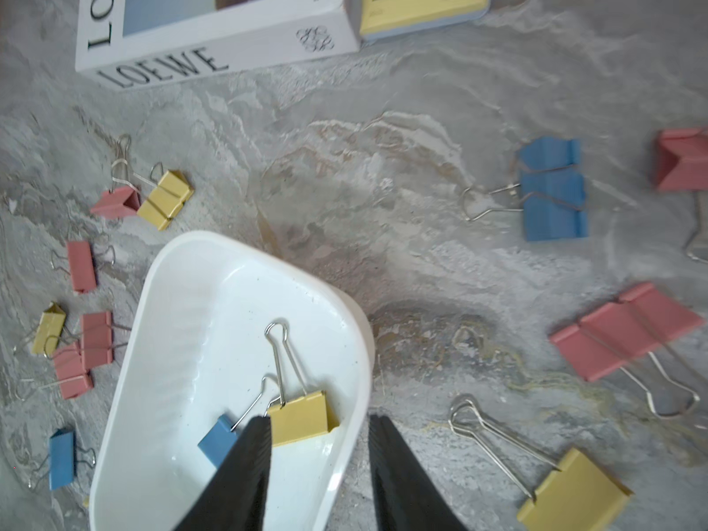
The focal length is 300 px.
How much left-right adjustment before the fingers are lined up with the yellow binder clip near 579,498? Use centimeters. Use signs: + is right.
13.1

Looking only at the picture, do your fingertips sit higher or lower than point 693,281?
lower

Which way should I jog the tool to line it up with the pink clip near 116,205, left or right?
left

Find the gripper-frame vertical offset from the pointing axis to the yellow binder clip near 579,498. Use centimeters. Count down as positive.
8.1

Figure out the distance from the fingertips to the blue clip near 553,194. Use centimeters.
16.6

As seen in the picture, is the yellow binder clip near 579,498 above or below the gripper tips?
below

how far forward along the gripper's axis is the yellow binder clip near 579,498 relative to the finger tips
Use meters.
0.024

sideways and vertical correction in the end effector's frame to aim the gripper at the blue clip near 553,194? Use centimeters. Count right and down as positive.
(12.5, -4.6)

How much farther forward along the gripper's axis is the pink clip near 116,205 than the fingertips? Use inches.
9.0

